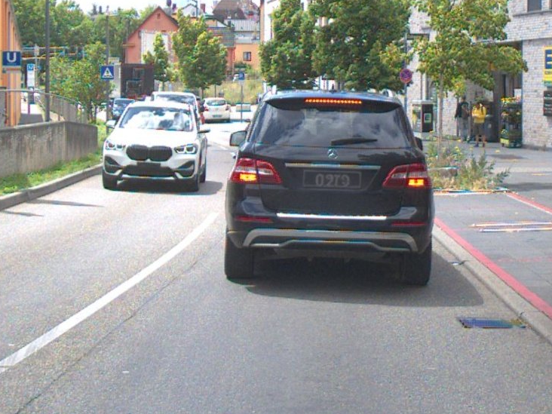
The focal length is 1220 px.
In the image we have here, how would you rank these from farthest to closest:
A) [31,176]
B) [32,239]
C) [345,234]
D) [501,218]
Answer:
[31,176] > [501,218] > [32,239] > [345,234]

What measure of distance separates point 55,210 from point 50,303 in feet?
28.1

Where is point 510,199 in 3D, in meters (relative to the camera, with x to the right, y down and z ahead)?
(3.96, -0.12, 20.56)

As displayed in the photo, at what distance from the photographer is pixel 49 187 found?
2075cm

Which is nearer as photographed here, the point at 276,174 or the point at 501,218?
the point at 276,174

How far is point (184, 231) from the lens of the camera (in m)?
15.8

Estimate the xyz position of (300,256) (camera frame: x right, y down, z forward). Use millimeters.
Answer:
(217, 409, 10614)

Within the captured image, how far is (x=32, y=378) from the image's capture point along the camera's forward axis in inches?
283

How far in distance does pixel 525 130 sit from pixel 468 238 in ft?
93.2

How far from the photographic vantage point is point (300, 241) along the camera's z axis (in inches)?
405

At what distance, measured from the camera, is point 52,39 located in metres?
28.4

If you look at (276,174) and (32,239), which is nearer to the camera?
(276,174)

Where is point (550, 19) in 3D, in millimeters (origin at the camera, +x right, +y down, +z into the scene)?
(9106, -5920, 39978)

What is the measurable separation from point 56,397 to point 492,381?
8.46ft

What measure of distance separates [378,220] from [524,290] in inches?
59.5

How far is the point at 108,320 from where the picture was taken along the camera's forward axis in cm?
905

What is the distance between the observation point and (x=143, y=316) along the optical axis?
943cm

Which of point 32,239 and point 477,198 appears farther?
point 477,198

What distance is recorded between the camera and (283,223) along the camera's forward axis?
1029 cm

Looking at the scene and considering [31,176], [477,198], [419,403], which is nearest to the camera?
[419,403]

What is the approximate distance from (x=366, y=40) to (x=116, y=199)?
2248 centimetres

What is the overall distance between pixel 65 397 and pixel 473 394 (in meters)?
2.30

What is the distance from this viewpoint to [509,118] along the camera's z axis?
141 ft
